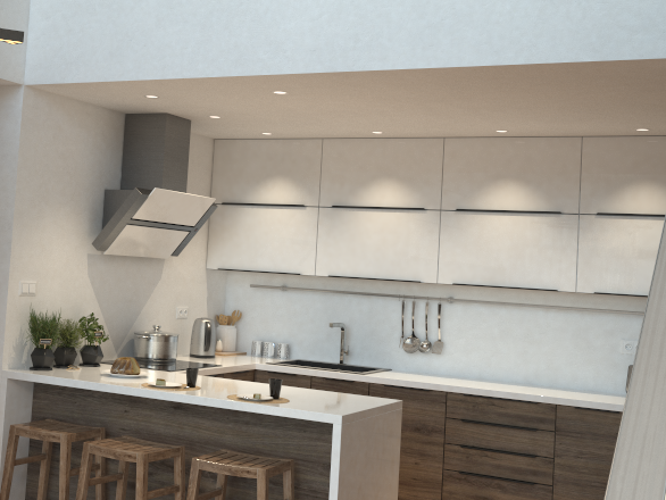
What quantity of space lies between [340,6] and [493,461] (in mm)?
2932

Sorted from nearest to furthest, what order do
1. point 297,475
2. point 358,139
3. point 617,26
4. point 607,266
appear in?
point 617,26, point 297,475, point 607,266, point 358,139

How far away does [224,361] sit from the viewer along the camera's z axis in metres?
6.67

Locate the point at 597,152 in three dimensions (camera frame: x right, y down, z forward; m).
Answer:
(1.58, -0.59, 6.20)

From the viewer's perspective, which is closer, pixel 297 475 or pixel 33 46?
pixel 297 475

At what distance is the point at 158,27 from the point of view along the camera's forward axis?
16.5 feet

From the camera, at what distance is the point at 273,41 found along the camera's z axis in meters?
4.76

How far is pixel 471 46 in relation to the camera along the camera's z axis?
437 centimetres

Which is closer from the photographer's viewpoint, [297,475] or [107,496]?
[297,475]

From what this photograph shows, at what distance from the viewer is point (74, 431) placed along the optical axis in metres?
5.09

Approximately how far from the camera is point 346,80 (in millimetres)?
4803

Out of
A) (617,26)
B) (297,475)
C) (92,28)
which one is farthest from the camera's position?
(92,28)

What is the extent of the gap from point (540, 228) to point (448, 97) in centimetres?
151

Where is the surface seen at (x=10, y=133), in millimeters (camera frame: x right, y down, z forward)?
(-1764, -636, 5377)

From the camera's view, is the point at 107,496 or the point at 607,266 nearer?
the point at 107,496

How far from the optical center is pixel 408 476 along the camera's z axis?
20.7ft

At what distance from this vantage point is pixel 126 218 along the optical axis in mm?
5884

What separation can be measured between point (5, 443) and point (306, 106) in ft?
8.08

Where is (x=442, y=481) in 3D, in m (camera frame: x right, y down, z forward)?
(0.65, 1.39, 6.23)

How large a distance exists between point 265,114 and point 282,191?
1.12 meters

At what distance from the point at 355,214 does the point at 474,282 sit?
93 cm

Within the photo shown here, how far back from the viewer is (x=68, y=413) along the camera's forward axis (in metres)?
5.40

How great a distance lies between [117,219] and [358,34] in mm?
2046
